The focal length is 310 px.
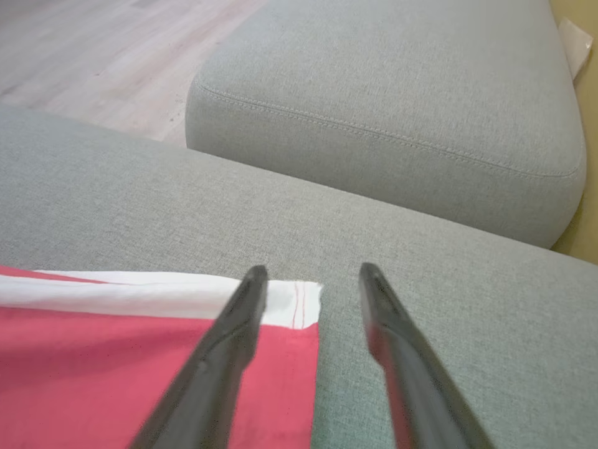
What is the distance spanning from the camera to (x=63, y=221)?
0.236 m

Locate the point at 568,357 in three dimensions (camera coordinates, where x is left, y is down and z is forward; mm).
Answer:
(-166, 81, 173)

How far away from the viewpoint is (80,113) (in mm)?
1002

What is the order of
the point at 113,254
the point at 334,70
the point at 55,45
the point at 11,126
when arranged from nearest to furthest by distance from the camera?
the point at 113,254, the point at 11,126, the point at 334,70, the point at 55,45

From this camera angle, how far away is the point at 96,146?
0.308 meters

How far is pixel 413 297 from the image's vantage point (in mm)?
197

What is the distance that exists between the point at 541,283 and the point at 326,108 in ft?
0.979

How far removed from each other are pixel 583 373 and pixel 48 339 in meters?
0.300

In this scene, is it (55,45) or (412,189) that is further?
(55,45)

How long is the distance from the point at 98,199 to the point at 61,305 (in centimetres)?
12.1

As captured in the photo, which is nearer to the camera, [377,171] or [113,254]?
[113,254]

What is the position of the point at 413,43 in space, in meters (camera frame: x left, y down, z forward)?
(-0.163, -0.258, 0.449)

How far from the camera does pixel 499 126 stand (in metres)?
0.359

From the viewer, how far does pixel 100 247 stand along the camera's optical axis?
0.220 m

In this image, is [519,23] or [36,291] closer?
[36,291]

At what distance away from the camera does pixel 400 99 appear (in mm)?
385

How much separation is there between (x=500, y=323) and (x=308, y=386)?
0.131 metres

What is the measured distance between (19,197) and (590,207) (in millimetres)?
623

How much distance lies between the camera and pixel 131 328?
158 mm

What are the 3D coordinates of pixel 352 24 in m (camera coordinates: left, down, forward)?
(-0.081, -0.302, 0.481)

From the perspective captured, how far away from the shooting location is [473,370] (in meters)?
0.167

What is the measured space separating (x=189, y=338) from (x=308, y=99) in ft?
1.101

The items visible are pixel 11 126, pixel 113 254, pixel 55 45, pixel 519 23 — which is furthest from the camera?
pixel 55 45
